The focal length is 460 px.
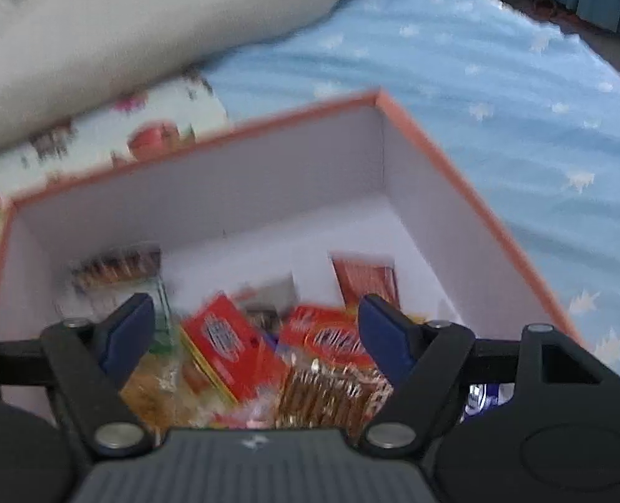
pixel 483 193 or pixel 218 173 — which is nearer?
pixel 218 173

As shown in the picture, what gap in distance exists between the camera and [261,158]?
386mm

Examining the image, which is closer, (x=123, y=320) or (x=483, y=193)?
(x=123, y=320)

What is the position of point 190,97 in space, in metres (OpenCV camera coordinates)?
(-0.163, -0.212, 0.601)

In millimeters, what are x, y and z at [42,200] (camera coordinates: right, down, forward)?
(-225, -38, 345)

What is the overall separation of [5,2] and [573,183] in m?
1.114

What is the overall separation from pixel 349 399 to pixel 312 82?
43.9cm

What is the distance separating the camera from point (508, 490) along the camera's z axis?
0.049m

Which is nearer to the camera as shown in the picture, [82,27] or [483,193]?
[483,193]

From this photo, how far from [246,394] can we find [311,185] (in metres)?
0.203

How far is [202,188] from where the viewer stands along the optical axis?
0.389 m

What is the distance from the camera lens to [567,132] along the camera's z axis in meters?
0.487

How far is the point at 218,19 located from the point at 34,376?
66.2 centimetres

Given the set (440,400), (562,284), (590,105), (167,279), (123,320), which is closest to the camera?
(440,400)

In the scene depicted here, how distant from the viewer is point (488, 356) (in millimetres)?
88

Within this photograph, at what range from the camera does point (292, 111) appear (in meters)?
0.367

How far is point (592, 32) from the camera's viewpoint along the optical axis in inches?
69.12

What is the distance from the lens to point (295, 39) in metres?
0.676

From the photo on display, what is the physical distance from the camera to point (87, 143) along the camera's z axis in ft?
1.836

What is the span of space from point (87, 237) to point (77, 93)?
313mm

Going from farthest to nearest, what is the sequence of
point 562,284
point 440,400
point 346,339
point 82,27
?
point 82,27 → point 562,284 → point 346,339 → point 440,400

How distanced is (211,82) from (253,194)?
29.4cm

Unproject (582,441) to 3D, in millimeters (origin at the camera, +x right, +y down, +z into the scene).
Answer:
(40, 29, 55)
